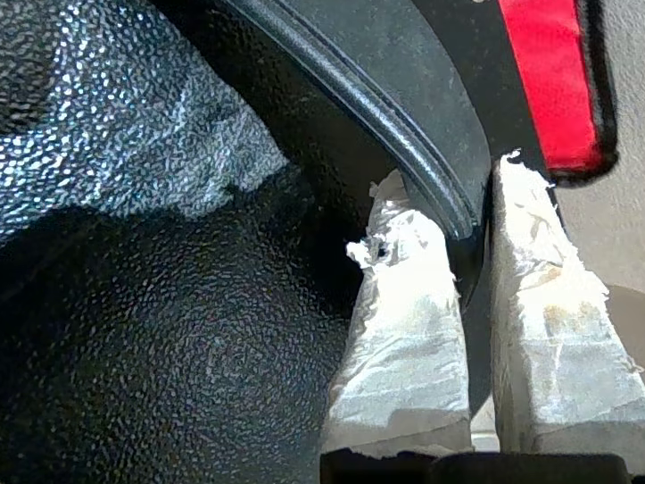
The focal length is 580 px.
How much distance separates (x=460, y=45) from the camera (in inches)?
4.76

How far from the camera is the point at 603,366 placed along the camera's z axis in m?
0.079

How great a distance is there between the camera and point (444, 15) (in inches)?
4.65

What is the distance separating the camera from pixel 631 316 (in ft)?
1.335

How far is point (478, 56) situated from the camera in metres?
0.126

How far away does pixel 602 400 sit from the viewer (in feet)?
0.243

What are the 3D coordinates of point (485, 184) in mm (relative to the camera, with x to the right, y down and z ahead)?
(34, -12, 117)

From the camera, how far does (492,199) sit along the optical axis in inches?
4.59

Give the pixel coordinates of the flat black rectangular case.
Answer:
[138,265]

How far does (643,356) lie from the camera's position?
43.8 cm
